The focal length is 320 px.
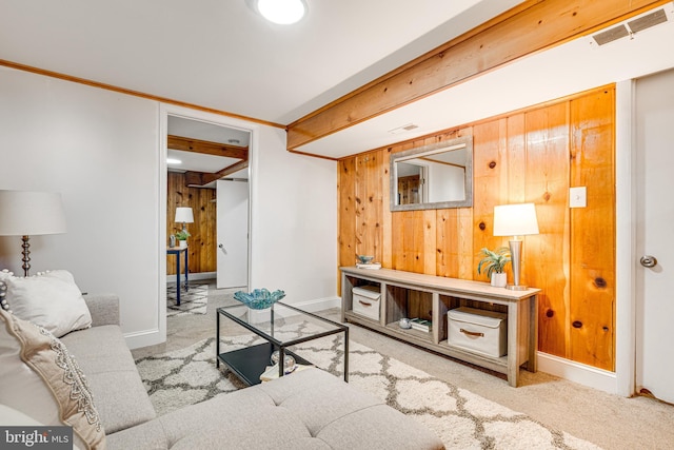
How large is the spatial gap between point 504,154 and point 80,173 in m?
3.47

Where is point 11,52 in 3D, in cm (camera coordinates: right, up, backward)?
(-224, 119, -218)

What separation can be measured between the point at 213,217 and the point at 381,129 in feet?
16.5

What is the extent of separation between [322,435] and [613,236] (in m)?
2.20

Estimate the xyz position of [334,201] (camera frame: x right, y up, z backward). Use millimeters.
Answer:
(-36, 315, -4305)

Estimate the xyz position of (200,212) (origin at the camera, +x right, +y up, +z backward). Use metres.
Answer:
(-2.89, 0.27, -6.72)

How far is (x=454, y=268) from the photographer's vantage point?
296 cm

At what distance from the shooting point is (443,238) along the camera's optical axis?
10.0 feet

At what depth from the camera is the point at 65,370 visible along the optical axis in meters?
0.75

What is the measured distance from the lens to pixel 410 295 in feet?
10.7

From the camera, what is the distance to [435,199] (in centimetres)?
311

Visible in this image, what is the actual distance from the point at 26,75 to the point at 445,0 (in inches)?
118

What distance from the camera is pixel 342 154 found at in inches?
158

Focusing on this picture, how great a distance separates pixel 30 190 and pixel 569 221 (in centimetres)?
397

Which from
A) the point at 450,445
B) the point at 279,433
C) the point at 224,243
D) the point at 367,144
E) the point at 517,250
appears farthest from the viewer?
the point at 224,243

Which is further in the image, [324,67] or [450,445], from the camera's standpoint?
[324,67]

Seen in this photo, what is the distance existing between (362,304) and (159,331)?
1.95m

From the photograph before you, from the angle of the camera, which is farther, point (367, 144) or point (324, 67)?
point (367, 144)

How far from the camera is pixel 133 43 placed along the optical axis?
81.0 inches

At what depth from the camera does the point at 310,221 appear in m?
4.04

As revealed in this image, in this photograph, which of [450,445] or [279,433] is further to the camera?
[450,445]

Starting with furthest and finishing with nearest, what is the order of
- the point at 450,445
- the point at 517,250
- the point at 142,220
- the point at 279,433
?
1. the point at 142,220
2. the point at 517,250
3. the point at 450,445
4. the point at 279,433

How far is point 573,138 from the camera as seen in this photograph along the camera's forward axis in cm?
223
